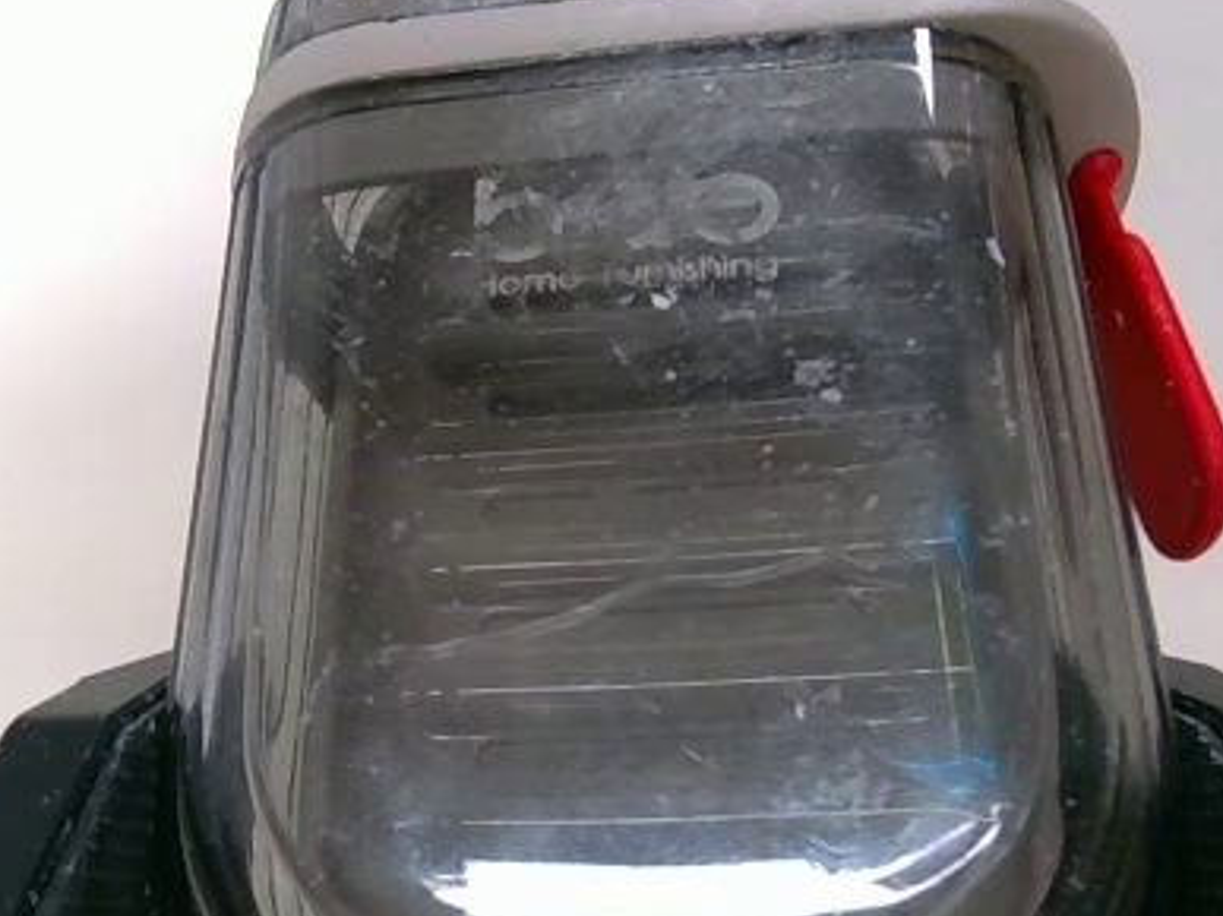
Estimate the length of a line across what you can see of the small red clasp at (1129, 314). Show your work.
True span ~ 3.1 cm
Edge pixels: (1079, 165), (1207, 548)
Span in the image = sqrt((1207 - 1079)**2 + (548 - 165)**2) = 404 px
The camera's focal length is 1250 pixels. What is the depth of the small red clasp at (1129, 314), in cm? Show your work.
Depth = focal length * true span / span in the image = 1250 * 3.1 / 404 = 9.6 cm
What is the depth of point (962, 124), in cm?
8.6
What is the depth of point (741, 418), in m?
0.084
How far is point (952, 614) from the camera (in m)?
0.076
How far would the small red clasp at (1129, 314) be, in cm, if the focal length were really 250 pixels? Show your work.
Depth = focal length * true span / span in the image = 250 * 3.1 / 404 = 1.9 cm
